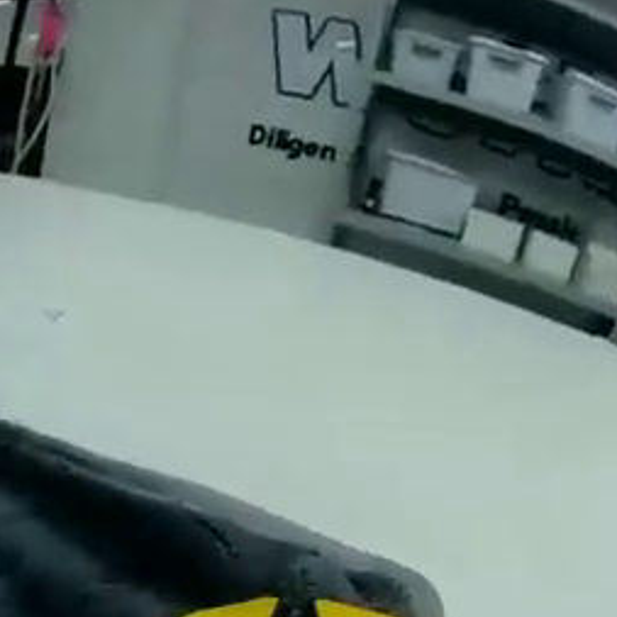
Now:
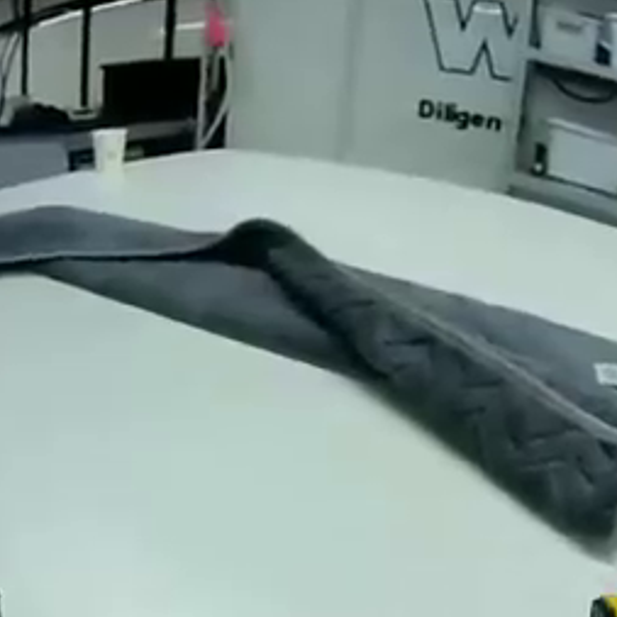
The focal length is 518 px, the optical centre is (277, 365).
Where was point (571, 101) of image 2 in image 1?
[418, 132]
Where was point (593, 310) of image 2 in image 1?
[331, 473]
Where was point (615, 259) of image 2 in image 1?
[422, 336]
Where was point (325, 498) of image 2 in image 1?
out of view
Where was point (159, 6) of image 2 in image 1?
[11, 9]
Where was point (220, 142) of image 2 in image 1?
[36, 161]
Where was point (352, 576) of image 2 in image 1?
out of view
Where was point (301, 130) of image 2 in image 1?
[120, 152]
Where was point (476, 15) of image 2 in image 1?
[326, 36]
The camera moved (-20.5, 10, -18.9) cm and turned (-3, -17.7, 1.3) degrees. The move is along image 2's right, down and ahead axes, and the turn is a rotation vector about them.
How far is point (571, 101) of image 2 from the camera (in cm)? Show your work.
Match in image 1: (418, 132)
Lens distortion: too large to triangulate
Depth: about 207.1 cm
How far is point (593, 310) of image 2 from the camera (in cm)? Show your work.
Match in image 1: (331, 473)
Lens distortion: too large to triangulate
Depth: about 45.3 cm
